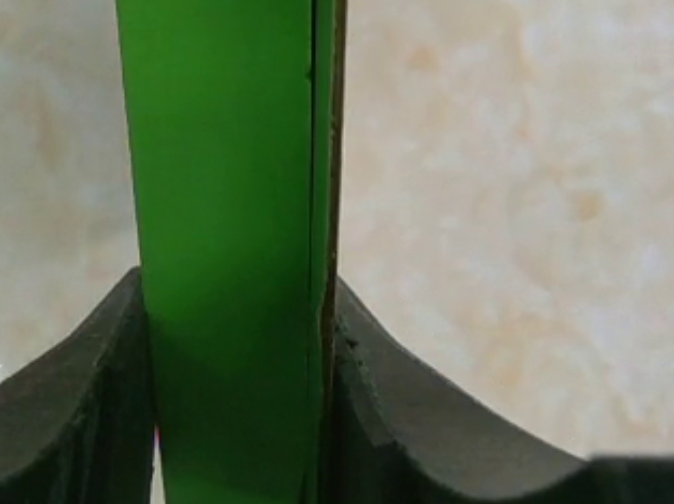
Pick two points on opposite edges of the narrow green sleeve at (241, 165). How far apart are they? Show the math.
Actual size ~ 2.6 cm
Edge pixels: (132, 165), (340, 165)
Apparent size = 340 - 132 = 208 px
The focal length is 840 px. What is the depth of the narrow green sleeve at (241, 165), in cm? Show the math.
Depth = focal length * actual size / apparent size = 840 * 2.6 / 208 = 10.5 cm
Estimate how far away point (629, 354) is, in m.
0.388
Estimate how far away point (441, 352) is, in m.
0.327
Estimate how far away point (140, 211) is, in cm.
11.0
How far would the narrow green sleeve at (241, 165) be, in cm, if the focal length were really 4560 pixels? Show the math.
Depth = focal length * actual size / apparent size = 4560 * 2.6 / 208 = 57.0 cm
